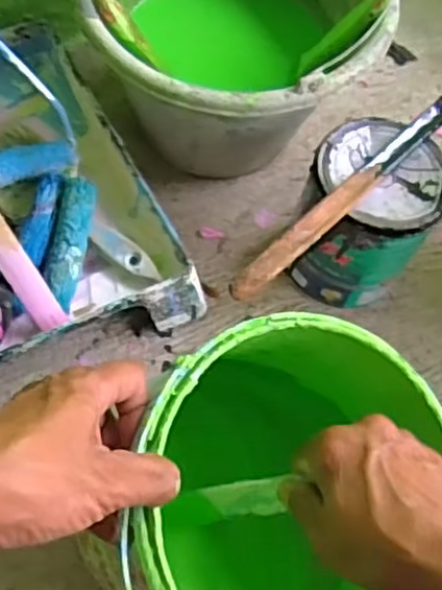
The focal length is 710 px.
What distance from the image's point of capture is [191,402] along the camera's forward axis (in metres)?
0.510

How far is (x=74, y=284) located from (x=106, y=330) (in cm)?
6.0

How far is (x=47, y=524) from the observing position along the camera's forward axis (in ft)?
0.879

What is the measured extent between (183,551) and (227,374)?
0.125 m

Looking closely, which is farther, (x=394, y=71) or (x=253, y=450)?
(x=394, y=71)

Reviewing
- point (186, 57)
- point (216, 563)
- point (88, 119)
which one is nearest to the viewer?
point (216, 563)

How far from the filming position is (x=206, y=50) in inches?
27.68

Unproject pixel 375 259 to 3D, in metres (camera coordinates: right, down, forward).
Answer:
(0.120, -0.028, 0.561)

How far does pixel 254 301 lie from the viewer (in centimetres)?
63.0

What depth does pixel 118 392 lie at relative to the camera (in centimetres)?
32.9

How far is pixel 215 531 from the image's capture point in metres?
0.500

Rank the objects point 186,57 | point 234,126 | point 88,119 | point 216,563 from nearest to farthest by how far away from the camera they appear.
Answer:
point 216,563 < point 234,126 < point 88,119 < point 186,57

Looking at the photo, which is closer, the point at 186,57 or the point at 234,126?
the point at 234,126

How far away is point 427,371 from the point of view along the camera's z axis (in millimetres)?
625

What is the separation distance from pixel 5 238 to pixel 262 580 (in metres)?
0.291

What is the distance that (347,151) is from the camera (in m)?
0.547

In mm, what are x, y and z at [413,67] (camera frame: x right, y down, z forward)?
(207, -245, 774)

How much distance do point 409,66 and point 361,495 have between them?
0.576 meters

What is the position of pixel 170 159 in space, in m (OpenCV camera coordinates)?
(-0.047, -0.125, 0.657)

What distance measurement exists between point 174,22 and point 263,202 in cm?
19.8

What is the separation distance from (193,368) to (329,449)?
77 millimetres

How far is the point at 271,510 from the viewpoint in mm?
428
